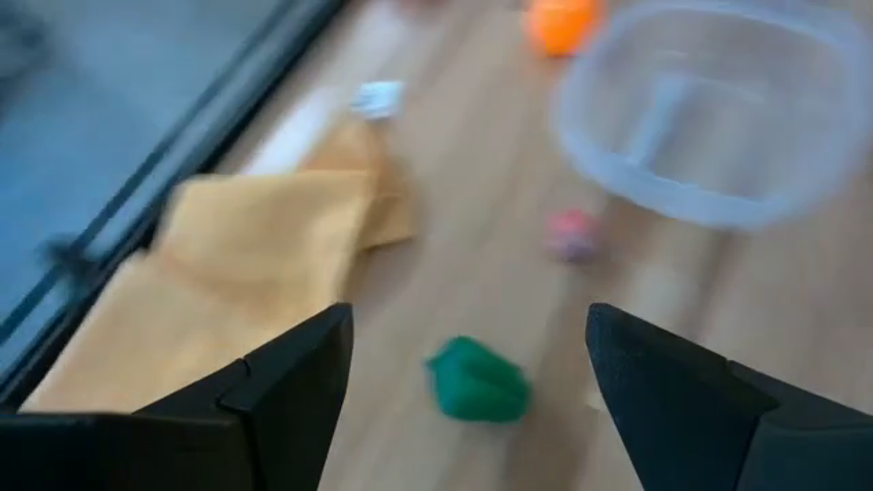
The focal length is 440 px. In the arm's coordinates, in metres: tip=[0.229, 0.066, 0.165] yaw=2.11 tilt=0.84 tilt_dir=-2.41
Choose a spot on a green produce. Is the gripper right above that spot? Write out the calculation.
Green produce: pixel (478, 379)
Spot straight below the gripper: (517, 407)
Offset right in the picture ~ -0.020 m
Offset up in the picture ~ 0.014 m
Picture right, in the arm's axes = (cos(yaw), sin(yaw)) = (cos(2.11), sin(2.11)) = (-0.513, 0.858)
Picture up, in the arm's axes = (-sin(yaw), cos(yaw)) = (-0.858, -0.513)
Move = offset right * picture right + offset up * picture up = -0.020 * (-0.513, 0.858) + 0.014 * (-0.858, -0.513) = (-0.002, -0.024) m
New position = tip + move = (0.229, 0.066) + (-0.002, -0.024) = (0.227, 0.042) m
Length of the move = sqrt((-0.002)**2 + (-0.024)**2) = 0.024 m
Lined up (within 0.02 m)? 0.024 >= 0.02, so no
